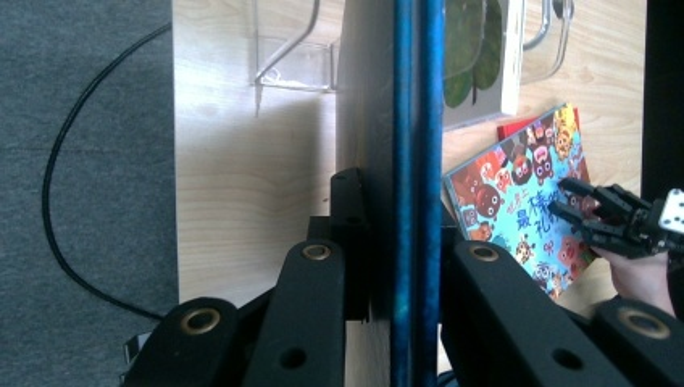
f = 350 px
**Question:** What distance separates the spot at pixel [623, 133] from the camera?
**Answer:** About 63.0 cm

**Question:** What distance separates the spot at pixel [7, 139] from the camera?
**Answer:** About 73.1 cm

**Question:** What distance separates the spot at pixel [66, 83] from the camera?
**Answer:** About 77.3 cm

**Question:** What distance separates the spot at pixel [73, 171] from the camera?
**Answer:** About 78.5 cm

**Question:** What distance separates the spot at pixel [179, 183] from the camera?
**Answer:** About 30.3 cm

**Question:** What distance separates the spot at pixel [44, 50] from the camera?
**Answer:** About 75.4 cm

